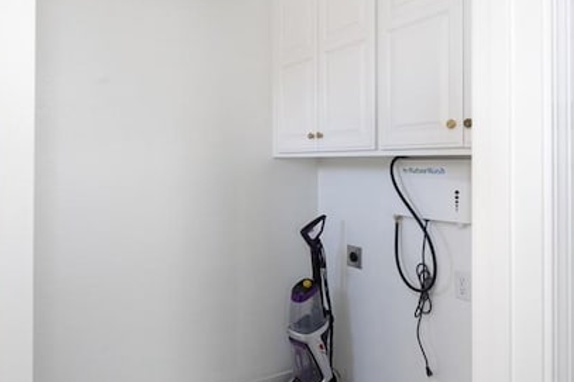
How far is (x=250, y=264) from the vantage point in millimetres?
2355

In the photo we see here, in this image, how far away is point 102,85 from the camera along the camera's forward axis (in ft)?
6.32

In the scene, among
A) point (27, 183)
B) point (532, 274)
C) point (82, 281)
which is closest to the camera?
point (27, 183)

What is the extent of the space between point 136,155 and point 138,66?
0.42 m

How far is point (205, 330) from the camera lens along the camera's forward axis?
7.26ft

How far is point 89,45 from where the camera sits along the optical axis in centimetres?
189

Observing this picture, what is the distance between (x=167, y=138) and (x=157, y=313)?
0.86 meters

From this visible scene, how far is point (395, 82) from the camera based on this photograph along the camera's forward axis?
1.70 m

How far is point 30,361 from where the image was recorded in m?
0.36

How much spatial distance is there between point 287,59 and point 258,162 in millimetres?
569

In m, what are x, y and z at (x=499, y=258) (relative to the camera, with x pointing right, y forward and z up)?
(0.37, 0.79, -0.12)

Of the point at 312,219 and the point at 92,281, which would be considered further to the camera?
the point at 312,219

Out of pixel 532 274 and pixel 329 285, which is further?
pixel 329 285

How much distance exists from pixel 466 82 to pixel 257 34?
4.19ft

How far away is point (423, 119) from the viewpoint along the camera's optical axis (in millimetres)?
1605

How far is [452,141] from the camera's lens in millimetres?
1510

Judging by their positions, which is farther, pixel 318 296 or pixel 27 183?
pixel 318 296

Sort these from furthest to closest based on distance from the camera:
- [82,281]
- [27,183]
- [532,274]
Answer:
[82,281]
[532,274]
[27,183]

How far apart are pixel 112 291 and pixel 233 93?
117 centimetres

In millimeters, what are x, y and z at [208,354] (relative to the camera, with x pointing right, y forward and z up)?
(-414, 2216, -850)

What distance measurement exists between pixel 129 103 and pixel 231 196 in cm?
70

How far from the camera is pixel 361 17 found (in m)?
1.83

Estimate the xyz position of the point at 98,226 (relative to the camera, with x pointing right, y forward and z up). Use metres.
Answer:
(-0.87, 1.92, -0.16)
